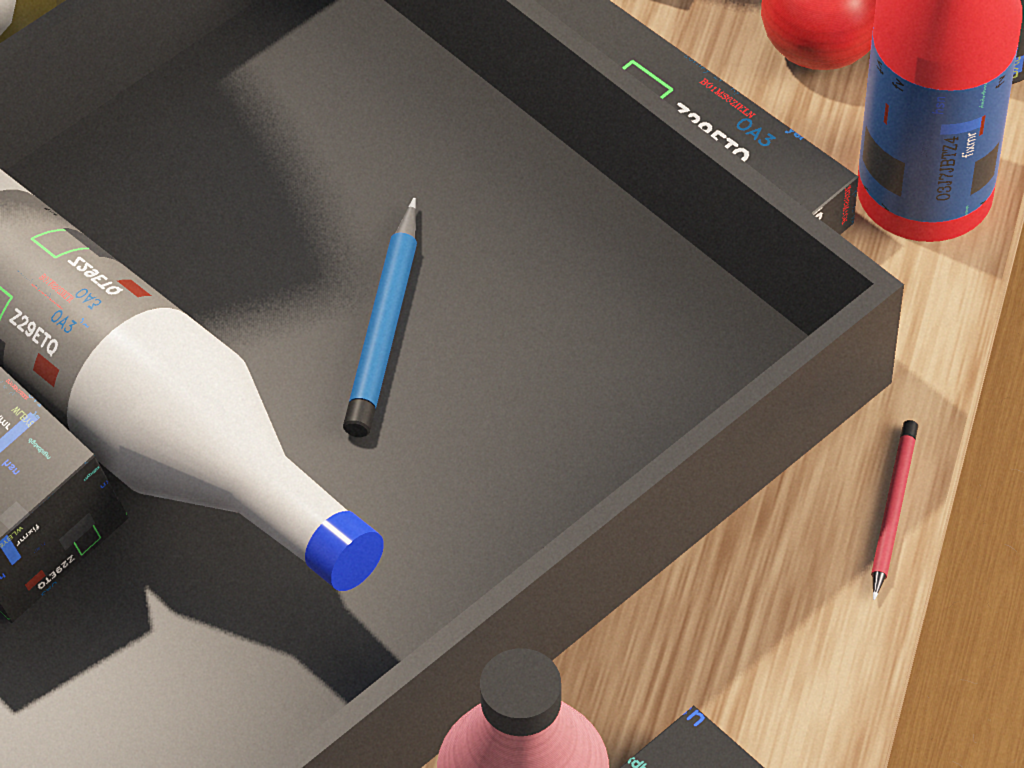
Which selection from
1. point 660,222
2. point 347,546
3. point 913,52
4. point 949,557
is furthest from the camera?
point 949,557

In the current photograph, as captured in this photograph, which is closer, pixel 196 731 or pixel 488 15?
pixel 196 731

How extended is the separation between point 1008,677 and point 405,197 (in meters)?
0.751

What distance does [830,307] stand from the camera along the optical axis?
153.7 cm

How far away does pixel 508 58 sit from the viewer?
1635 mm

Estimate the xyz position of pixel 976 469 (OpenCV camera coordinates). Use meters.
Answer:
(0.322, 0.059, 2.303)

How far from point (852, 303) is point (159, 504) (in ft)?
1.076

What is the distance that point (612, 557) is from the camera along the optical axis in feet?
4.745

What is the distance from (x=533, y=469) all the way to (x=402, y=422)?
6.7cm

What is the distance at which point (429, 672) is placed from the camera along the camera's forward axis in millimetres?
1383

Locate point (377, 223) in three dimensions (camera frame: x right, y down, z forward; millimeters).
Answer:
(-65, -78, 1613)

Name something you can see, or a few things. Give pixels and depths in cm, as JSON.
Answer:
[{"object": "pen", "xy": [893, 505], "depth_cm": 150.5}, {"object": "marker", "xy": [381, 327], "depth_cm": 155.9}]

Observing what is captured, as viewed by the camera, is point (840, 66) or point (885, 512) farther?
point (840, 66)

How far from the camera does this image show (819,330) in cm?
148.0

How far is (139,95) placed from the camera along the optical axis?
1.665 metres

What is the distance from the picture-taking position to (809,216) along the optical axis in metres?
1.519

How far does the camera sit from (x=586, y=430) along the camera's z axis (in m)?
1.538

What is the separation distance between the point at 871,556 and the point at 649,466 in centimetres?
12.6
